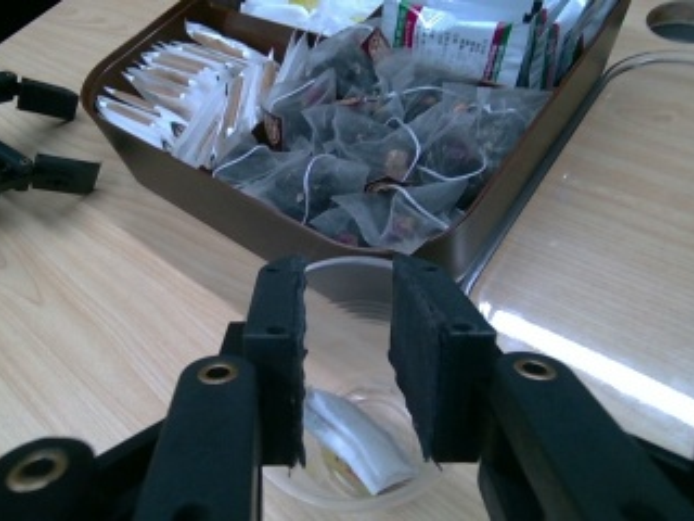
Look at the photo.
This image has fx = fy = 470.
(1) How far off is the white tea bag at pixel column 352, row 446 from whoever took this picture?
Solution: 164 mm.
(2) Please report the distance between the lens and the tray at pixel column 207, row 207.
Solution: 257 mm.
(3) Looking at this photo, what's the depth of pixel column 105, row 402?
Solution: 231 mm.
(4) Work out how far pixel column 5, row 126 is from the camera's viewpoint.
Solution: 370 mm.
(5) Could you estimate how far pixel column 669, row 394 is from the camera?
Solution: 208 mm.
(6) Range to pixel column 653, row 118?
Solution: 289 mm.
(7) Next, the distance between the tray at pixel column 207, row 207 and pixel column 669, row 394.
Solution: 234 mm.
